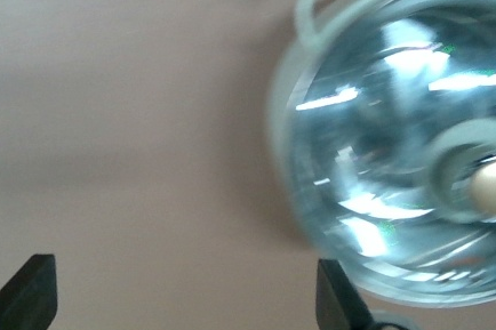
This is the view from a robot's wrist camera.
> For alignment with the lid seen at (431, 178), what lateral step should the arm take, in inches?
For the lid seen at (431, 178): 6.3 inches right.
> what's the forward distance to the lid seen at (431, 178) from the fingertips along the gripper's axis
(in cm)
About 14.0 centimetres, forward only.
